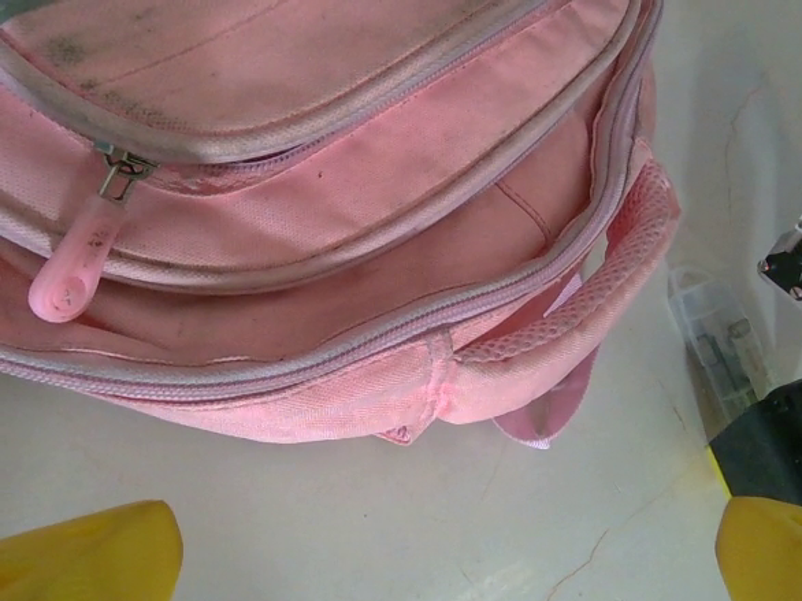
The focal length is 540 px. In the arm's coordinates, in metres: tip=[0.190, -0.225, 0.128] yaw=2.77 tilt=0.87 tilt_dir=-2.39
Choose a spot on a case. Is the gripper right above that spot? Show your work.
Case: at (715, 342)
Going straight down, the gripper lands at: (299, 515)
Gap right in the image: about 0.232 m
Gap up in the image: about 0.090 m
Image right, in the arm's axes = (cos(yaw), sin(yaw)) = (cos(2.77), sin(2.77)) = (-0.932, 0.363)
Image up, in the arm's axes = (-sin(yaw), cos(yaw)) = (-0.363, -0.932)
Move = gap right * image right + gap up * image up = 0.232 * (-0.932, 0.363) + 0.090 * (-0.363, -0.932) = (-0.249, 0.000) m
New position = tip + move = (0.190, -0.225) + (-0.249, 0.000) = (-0.059, -0.225) m
Length of the move = sqrt((-0.249)^2 + 0.000^2) = 0.249 m
Lined up (within 0.02 m)? 0.249 >= 0.02, so no
